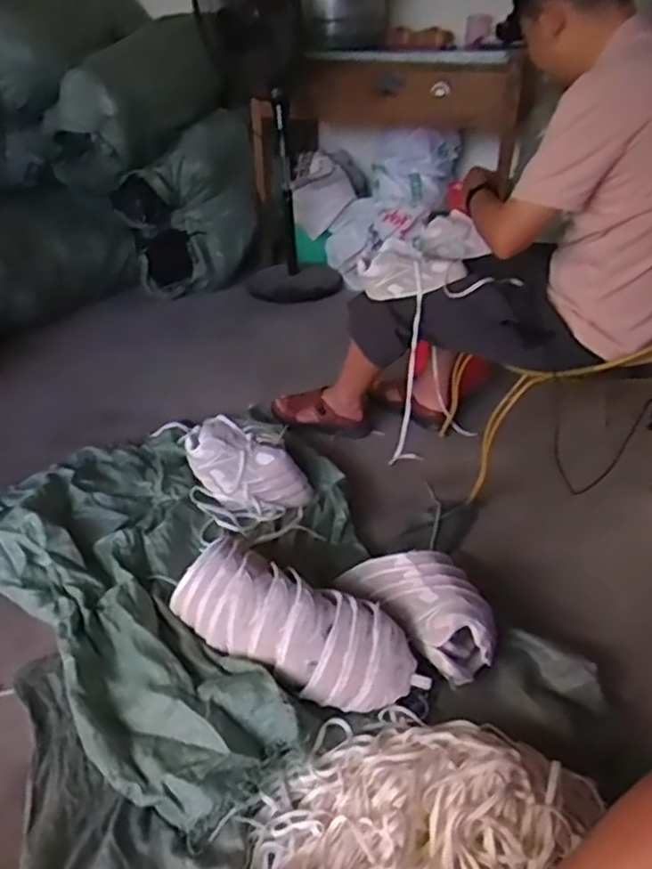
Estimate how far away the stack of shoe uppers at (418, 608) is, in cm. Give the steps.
Edges: (364, 561), (488, 666)
Physical size ≈ 26.9 cm
Size in the image = √((488 - 364)² + (666 - 561)²) = 162 px
Focal length ≈ 690 px
Depth = focal length · physical size / size in the image = 690 · 26.9 / 162 = 114.6 cm
